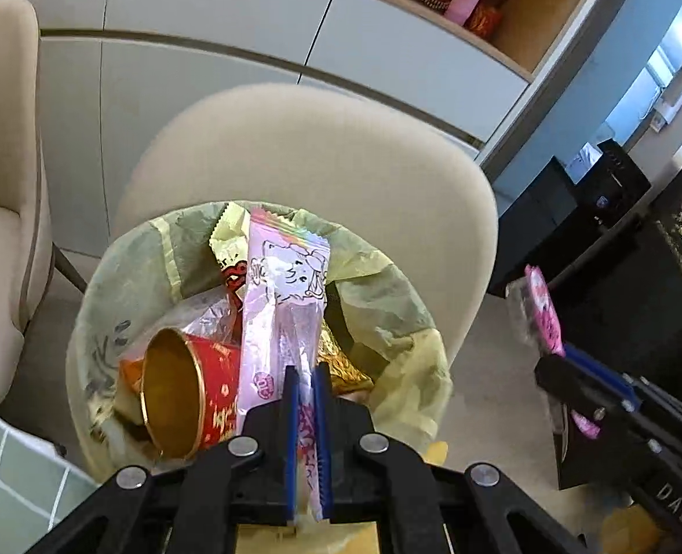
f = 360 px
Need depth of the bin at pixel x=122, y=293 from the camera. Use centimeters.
18.0 centimeters
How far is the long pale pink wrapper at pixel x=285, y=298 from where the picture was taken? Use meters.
0.129 meters
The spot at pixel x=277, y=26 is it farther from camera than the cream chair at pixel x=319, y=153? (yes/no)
yes
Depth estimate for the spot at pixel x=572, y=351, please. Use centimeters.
15.3 centimeters
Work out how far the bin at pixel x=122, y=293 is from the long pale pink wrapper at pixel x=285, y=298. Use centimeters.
11.8 centimeters
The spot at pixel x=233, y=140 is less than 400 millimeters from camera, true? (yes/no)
yes
